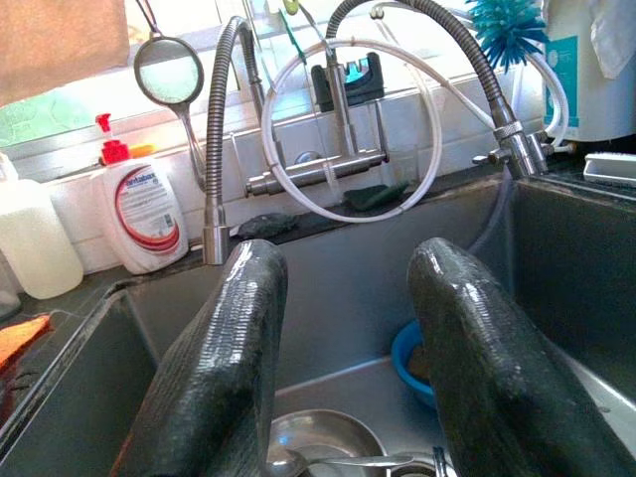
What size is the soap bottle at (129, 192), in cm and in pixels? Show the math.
Real span ≈ 15.9 cm
Endpoints: (109, 140), (160, 267)
Span in pixels = sqrt((160 - 109)^2 + (267 - 140)^2) = 137 px
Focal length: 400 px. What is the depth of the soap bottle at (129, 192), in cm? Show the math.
Depth = focal length * real span / span in pixels = 400 * 15.9 / 137 = 46.4 cm
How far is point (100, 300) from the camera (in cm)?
44.0
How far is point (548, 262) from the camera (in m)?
0.48
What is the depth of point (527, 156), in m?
0.35
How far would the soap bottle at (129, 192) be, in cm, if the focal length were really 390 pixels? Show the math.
Depth = focal length * real span / span in pixels = 390 * 15.9 / 137 = 45.3 cm
